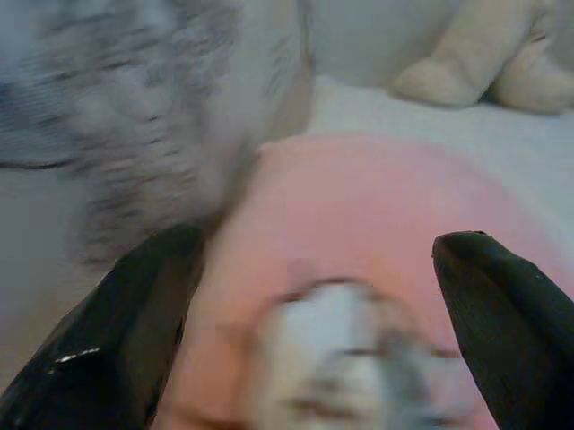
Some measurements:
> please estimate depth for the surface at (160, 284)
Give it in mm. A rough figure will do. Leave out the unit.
72
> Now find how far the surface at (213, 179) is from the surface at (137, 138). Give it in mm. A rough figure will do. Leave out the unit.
83
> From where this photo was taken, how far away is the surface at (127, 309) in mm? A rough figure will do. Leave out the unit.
64
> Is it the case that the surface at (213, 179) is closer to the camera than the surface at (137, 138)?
No.
